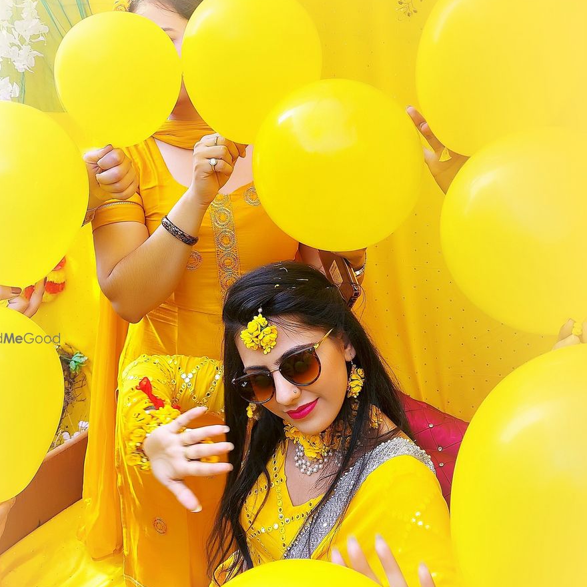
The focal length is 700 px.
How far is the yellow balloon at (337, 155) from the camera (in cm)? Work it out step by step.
Opposite edges: (337, 79), (337, 252)
True span ≈ 26.2 cm
Span in pixels = 252 - 79 = 173 px
Depth = focal length * true span / span in pixels = 700 * 26.2 / 173 = 106.0 cm
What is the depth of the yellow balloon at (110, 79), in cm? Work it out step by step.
Opposite edges: (118, 11), (118, 148)
True span ≈ 23.4 cm
Span in pixels = 148 - 11 = 137 px
Depth = focal length * true span / span in pixels = 700 * 23.4 / 137 = 119.6 cm
